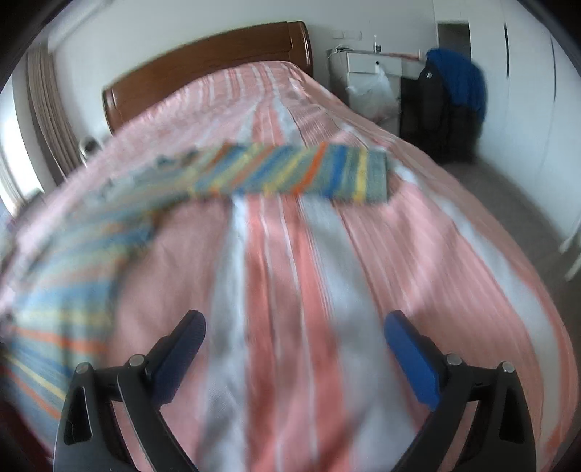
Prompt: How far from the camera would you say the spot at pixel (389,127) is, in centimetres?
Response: 132.6

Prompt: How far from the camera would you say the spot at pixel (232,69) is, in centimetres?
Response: 108.5

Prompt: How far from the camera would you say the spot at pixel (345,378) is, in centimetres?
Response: 10.1

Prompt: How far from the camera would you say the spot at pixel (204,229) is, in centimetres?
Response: 20.7

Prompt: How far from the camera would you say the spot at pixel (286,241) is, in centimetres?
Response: 17.6

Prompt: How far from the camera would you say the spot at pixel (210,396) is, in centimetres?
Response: 10.0

